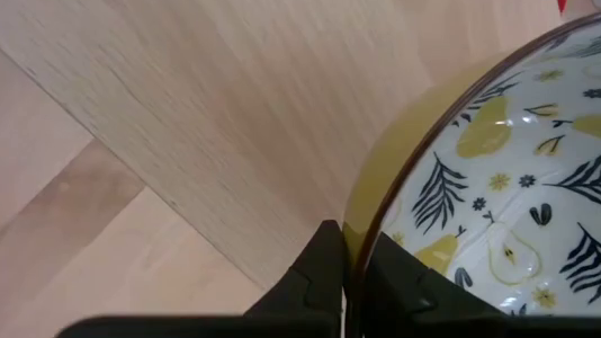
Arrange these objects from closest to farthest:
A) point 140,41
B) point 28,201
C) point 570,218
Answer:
point 140,41 → point 570,218 → point 28,201

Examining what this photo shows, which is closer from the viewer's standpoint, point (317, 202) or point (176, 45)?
point (176, 45)

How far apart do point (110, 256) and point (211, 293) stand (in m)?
0.09

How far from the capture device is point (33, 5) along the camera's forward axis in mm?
101

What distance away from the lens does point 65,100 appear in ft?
0.36

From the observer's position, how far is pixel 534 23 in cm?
18.1

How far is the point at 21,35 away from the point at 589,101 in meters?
0.17

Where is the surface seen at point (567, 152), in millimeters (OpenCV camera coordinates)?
(96, -6, 128)

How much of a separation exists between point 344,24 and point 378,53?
0.02m

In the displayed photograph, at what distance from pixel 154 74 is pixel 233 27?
0.101 ft

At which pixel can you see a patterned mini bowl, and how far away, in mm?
(531, 202), 134 mm

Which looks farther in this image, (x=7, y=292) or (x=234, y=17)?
(x=7, y=292)

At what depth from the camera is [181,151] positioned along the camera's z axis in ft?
0.42

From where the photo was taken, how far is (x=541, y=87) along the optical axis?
0.11 m

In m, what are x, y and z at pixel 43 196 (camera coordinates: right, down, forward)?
(-0.174, 0.019, 0.245)

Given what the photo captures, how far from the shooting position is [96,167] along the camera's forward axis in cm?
25.4

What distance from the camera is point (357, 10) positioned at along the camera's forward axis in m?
0.14

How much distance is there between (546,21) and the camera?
0.18 metres
